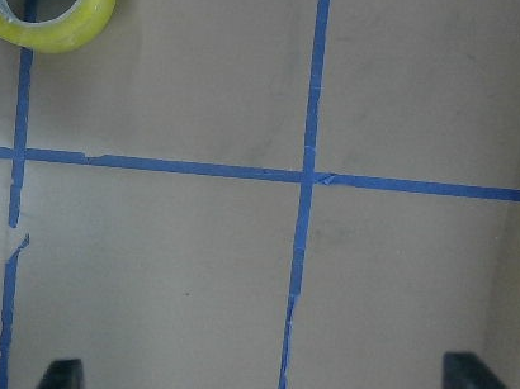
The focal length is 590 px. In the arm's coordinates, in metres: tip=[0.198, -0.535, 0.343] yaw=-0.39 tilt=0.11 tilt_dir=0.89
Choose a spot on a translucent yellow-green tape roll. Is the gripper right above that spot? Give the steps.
Translucent yellow-green tape roll: pixel (70, 29)
Where the gripper would land: (222, 225)
Gap right in the picture: about -0.111 m
Gap up in the picture: about 0.155 m
Picture right, in the arm's axes = (cos(yaw), sin(yaw)) = (cos(-0.39), sin(-0.39)) = (0.925, -0.380)
Picture up, in the arm's axes = (-sin(yaw), cos(yaw)) = (0.380, 0.925)
Move = gap right * picture right + gap up * picture up = -0.111 * (0.925, -0.380) + 0.155 * (0.380, 0.925) = (-0.044, 0.186) m
New position = tip + move = (0.198, -0.535) + (-0.044, 0.186) = (0.154, -0.349) m
Distance to move = sqrt((-0.044)^2 + 0.186^2) = 0.191 m
Lined up (within 0.02 m)? 0.191 >= 0.02, so no
